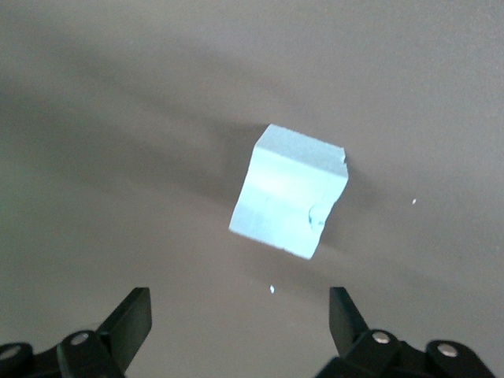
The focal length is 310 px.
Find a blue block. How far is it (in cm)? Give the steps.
Position in the image: (296, 179)
Edges: (246, 176), (332, 206)
Apparent span = √((332 - 246)² + (206 - 176)²) = 91 px
True span ≈ 5.4 cm
Distance = focal length · true span / apparent span = 310 · 5.4 / 91 = 18.4 cm
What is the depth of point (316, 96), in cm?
21.3
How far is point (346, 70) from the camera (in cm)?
20.3
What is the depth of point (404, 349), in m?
0.10
